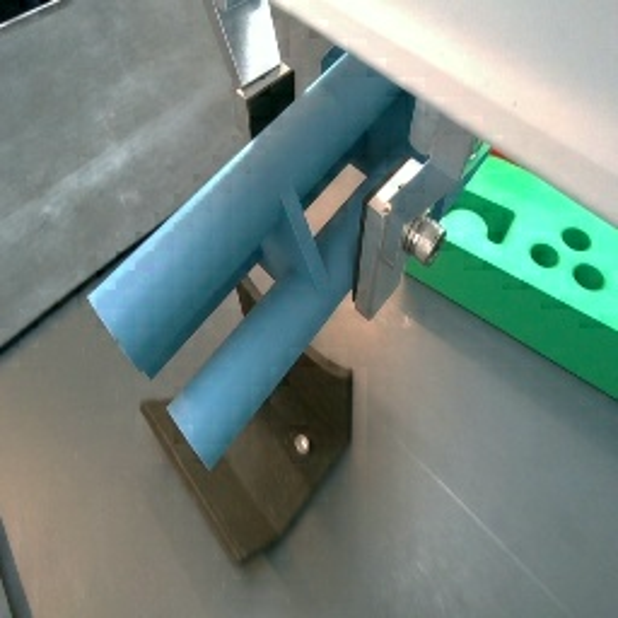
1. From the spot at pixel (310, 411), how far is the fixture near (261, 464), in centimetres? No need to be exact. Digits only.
5
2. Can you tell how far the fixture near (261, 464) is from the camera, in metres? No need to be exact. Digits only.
0.28
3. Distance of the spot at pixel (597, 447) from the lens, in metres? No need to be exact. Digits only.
0.27
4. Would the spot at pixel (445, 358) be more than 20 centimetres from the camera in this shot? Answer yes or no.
Yes.
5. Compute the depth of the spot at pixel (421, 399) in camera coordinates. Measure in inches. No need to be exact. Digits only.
12
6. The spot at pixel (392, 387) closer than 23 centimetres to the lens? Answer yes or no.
No.
